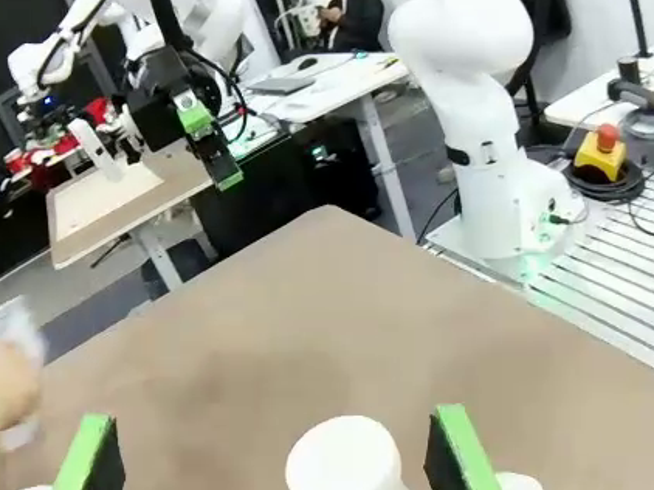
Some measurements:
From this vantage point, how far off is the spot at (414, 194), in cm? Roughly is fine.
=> around 290 centimetres
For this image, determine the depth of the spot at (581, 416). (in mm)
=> around 399 millimetres
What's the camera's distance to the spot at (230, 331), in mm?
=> around 683 millimetres
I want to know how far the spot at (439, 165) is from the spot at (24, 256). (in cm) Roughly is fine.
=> around 335 centimetres
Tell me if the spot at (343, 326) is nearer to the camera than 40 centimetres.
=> no
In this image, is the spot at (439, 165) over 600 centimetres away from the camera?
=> no
